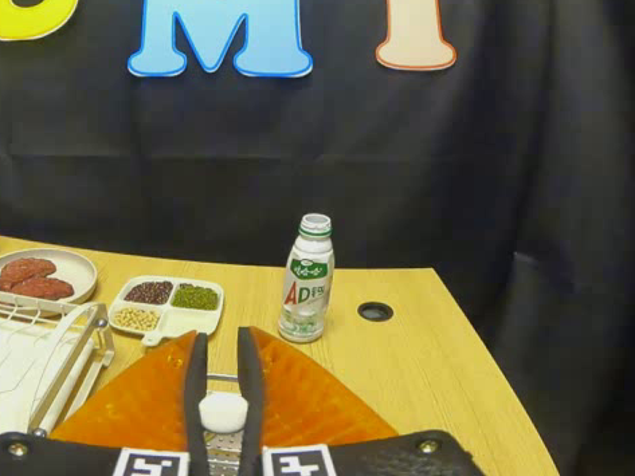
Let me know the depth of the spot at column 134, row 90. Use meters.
0.718
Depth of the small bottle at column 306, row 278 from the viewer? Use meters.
0.537
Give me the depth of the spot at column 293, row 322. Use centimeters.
57.0
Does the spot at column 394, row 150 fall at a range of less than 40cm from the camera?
No
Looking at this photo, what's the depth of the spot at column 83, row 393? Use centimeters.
40.1
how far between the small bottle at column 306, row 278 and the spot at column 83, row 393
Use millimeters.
301
